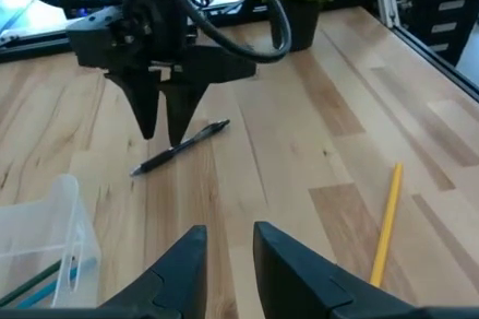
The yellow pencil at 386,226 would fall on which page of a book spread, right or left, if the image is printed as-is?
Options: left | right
right
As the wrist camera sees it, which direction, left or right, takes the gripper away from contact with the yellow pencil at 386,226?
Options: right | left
left
